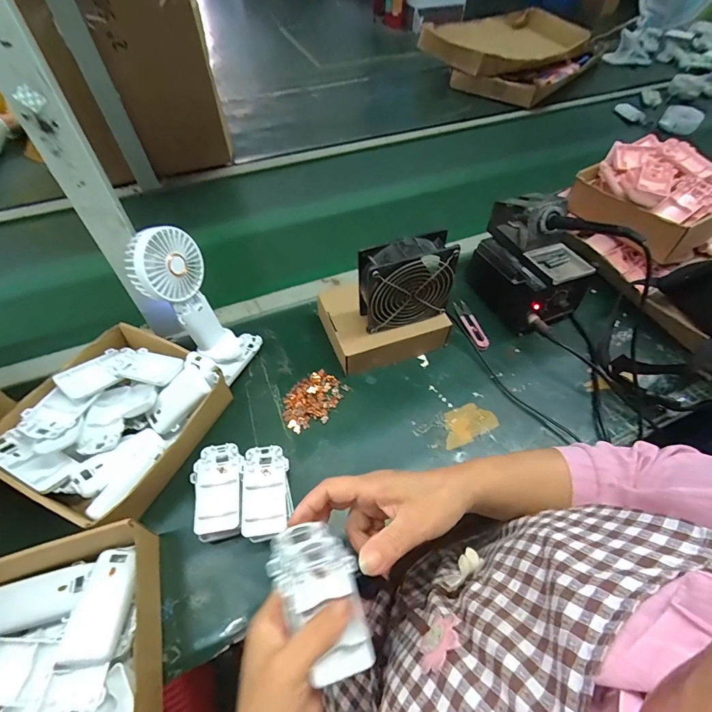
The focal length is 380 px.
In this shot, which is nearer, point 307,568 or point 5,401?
point 307,568

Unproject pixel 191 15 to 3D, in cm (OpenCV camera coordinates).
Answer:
(-29.2, -60.7, 68.4)

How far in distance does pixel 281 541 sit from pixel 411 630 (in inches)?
5.15

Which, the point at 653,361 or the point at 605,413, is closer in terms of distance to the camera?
the point at 605,413

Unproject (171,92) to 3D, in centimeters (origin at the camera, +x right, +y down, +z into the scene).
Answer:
(-36.6, -52.4, 76.2)

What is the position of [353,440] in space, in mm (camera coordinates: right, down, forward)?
(-3, 110, 495)

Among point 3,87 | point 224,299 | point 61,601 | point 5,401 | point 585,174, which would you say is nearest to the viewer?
point 3,87

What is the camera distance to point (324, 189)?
1037 mm

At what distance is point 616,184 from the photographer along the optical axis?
63.8 centimetres

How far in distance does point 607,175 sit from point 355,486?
680mm

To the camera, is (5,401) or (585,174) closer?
(5,401)

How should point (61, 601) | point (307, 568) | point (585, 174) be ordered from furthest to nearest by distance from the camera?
point (585, 174)
point (61, 601)
point (307, 568)

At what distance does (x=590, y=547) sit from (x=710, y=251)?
695mm

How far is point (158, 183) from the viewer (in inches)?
33.26

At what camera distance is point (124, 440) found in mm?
462

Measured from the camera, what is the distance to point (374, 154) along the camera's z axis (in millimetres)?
981

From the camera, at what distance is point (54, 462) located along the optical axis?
0.436 metres

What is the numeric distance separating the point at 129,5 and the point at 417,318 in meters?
0.731

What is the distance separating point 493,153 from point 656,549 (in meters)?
0.983

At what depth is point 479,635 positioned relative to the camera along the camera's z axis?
0.251 meters

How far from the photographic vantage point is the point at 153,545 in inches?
15.79

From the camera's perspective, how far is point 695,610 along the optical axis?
18.3cm

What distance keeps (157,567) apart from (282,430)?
0.636ft
